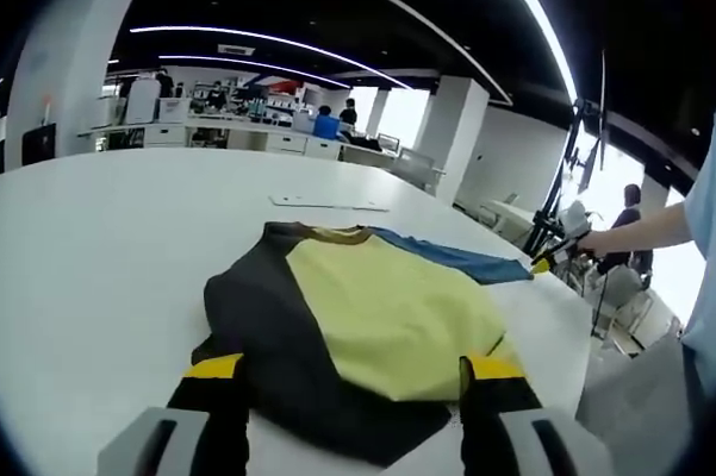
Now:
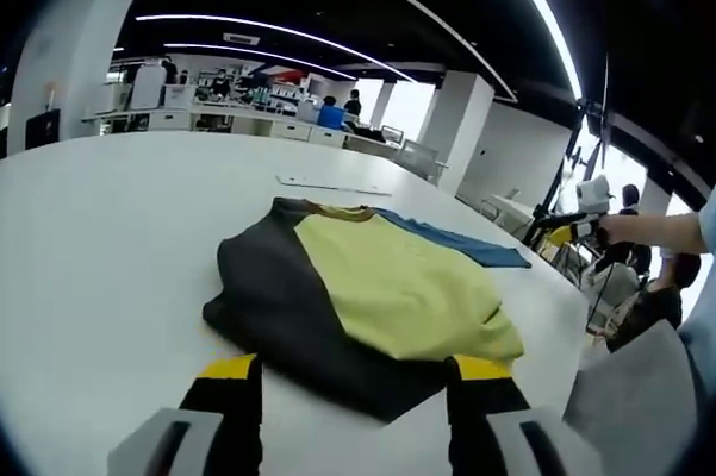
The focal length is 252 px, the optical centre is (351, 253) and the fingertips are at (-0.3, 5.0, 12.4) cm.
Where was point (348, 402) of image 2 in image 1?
[343, 450]
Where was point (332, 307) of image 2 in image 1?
[326, 348]
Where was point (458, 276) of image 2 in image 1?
[459, 302]
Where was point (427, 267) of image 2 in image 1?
[426, 293]
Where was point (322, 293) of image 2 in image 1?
[314, 332]
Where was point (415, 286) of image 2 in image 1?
[414, 316]
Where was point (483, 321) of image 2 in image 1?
[486, 353]
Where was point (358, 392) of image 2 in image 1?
[353, 439]
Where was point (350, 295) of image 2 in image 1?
[345, 333]
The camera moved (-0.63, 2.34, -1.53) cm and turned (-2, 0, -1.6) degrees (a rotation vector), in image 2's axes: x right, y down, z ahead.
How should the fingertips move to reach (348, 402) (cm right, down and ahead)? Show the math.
Match in image 1: (343, 450)
Lens distortion: too large to triangulate
Depth ≈ 15.1 cm
Right of the camera ≈ -0.2 cm
Down from the camera ≈ 10.3 cm
Offset = (right, down, depth) - fingertips = (-0.2, 10.3, 15.1) - (-0.3, 5.0, 12.4) = (0.1, 5.3, 2.7) cm
Would the fingertips close on that exact spot? no
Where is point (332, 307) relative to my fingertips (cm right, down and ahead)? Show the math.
Match in image 1: (326, 348)
Lens distortion: too large to triangulate
Depth ≈ 21.2 cm
Right of the camera = (x - centre x) × depth / focal length = (332 - 351) × 21.2 / 252 = -1.6 cm
Down from the camera = (y - centre y) × depth / focal length = (307 - 253) × 21.2 / 252 = 4.5 cm
Offset = (right, down, depth) - fingertips = (-1.6, 4.5, 21.2) - (-0.3, 5.0, 12.4) = (-1.3, -0.5, 8.8) cm
Would the fingertips close on that exact spot? no
